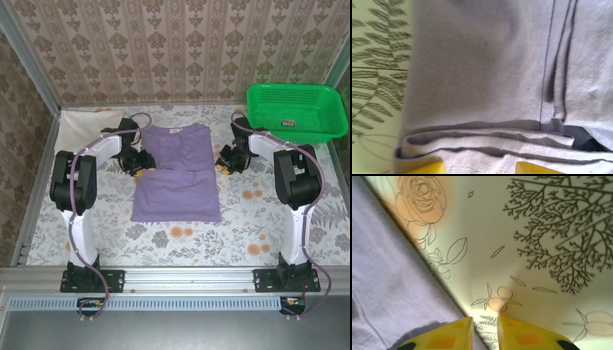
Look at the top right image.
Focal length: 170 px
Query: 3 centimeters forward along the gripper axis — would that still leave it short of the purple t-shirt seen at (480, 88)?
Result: no
